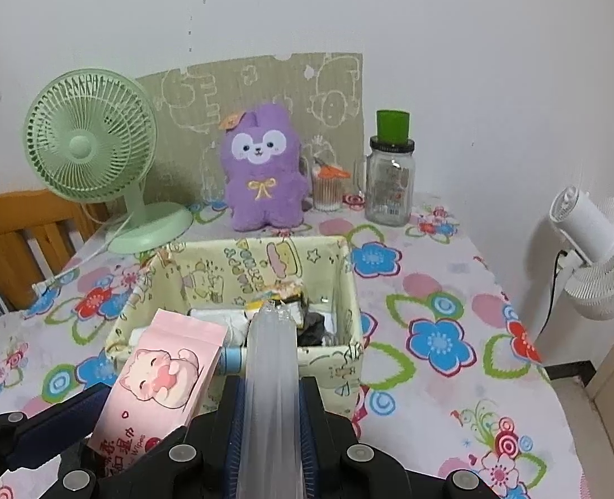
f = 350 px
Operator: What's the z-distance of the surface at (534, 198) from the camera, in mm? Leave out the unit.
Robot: 677
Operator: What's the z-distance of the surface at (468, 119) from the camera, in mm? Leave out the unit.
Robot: 602
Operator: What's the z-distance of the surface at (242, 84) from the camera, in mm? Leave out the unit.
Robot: 575
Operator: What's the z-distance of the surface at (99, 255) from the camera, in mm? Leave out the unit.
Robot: 539
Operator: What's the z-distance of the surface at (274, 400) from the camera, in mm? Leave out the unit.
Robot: 113
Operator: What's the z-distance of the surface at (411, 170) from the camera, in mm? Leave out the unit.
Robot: 525
